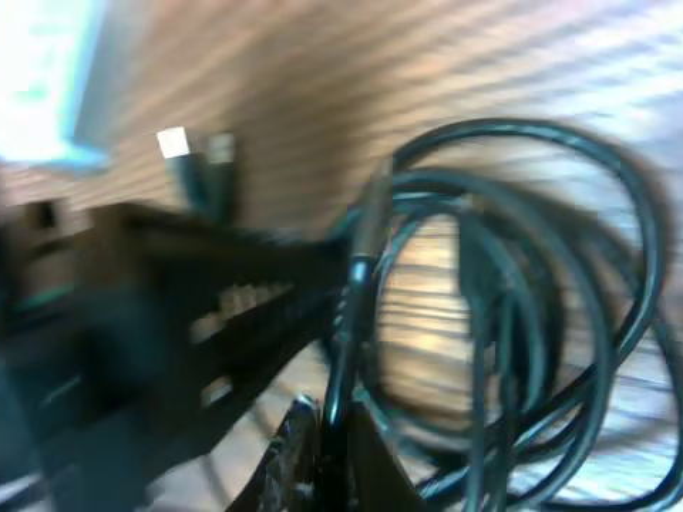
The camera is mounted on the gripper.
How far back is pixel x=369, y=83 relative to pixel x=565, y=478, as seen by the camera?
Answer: 1.2 inches
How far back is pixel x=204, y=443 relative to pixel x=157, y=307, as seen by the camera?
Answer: 0.8 inches
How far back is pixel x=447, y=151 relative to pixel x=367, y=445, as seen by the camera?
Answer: 2.8 inches
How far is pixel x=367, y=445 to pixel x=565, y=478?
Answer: 3.4 inches
